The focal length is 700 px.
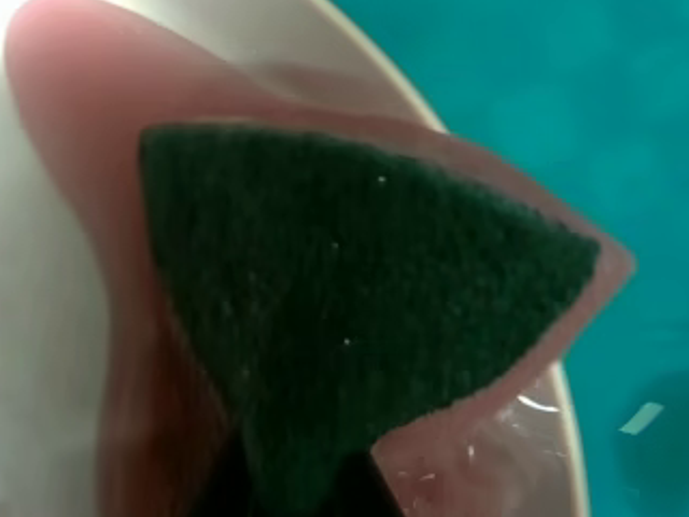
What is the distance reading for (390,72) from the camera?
0.321 ft

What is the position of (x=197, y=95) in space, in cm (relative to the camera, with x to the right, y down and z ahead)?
(-2.1, -2.3, 9.7)

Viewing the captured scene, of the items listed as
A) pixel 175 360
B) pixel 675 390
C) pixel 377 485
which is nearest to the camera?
pixel 377 485

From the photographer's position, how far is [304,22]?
0.10 meters

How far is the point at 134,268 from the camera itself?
96mm

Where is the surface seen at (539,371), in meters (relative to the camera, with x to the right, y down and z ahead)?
(0.029, 0.017, 0.108)

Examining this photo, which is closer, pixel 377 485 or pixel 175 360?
pixel 377 485

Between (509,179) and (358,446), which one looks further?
(509,179)

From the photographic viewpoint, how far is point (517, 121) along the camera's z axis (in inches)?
4.30

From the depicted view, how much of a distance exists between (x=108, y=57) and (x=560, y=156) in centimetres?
7.0

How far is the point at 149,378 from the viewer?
0.10 metres

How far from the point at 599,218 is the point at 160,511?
0.260 feet

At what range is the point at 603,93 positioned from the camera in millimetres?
112

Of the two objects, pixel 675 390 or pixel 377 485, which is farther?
pixel 675 390

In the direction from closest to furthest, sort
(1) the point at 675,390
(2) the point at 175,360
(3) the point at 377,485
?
(3) the point at 377,485 → (2) the point at 175,360 → (1) the point at 675,390

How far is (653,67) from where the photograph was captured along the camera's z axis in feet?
0.38

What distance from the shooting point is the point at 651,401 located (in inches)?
4.64

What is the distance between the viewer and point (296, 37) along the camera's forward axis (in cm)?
9.6

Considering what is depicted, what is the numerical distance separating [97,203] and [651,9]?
0.301ft

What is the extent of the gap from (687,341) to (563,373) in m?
0.02

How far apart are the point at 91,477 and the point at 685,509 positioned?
9.4 cm

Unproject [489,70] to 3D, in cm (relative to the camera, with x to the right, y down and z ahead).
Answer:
(2.2, -2.9, 10.8)

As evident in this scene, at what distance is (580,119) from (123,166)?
0.231 ft
